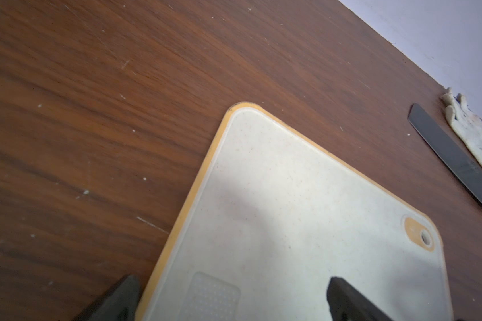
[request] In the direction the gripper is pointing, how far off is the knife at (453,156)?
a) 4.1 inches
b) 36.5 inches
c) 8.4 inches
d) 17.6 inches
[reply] c)
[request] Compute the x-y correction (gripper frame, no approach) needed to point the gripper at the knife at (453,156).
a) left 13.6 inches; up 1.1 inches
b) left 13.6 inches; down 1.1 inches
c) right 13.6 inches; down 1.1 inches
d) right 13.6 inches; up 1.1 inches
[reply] c)
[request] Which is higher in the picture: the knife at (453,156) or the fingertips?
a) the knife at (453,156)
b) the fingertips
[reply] a)
